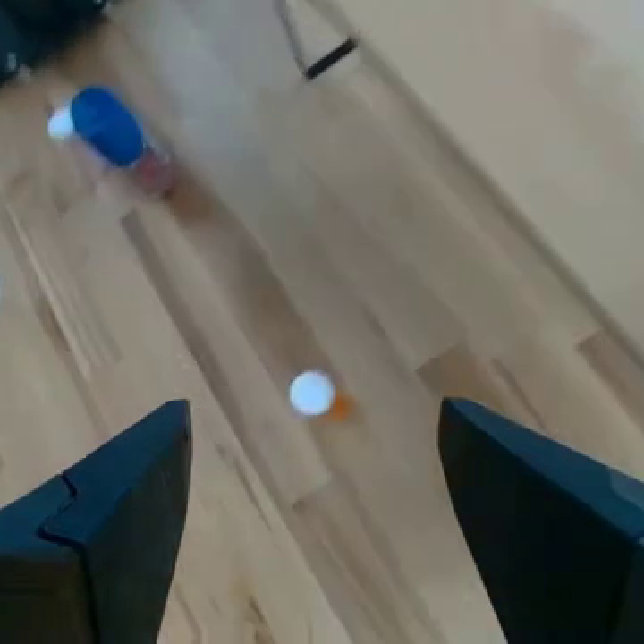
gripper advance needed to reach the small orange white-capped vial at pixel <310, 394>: 22.3 cm
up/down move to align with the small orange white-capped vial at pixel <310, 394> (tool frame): 10.9 cm down
